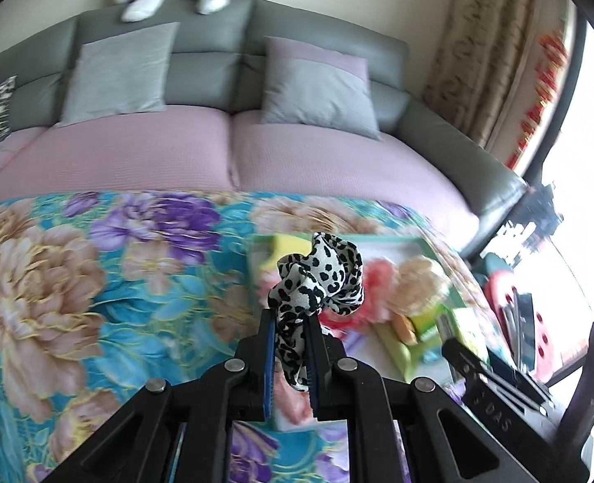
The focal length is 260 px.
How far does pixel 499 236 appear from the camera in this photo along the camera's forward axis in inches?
52.87

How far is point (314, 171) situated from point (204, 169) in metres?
0.236

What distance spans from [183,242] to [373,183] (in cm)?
44.1

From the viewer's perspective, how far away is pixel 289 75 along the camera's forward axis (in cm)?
68.2

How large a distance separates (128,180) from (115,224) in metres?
0.133

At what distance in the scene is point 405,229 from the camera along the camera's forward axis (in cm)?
45.4

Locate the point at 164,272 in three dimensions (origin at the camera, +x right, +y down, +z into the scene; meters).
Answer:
(-0.160, 0.037, 0.276)

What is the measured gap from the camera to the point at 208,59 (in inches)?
28.28

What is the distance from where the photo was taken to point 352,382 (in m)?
0.068

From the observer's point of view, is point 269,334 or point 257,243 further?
point 257,243

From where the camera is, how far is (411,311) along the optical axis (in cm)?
23.5

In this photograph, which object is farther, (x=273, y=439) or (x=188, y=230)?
(x=188, y=230)

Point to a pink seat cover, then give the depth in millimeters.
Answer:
(142,153), 448 millimeters

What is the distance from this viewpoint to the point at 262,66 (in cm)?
77.6

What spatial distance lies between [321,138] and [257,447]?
0.703m

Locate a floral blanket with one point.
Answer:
(59, 277)

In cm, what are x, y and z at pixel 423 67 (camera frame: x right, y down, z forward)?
(81.0, -110.9, 118.4)

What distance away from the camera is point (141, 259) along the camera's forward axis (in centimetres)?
27.8

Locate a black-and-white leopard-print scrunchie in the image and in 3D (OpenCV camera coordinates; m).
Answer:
[320,277], at (0.012, 0.018, 0.124)

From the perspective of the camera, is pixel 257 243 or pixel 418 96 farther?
pixel 418 96
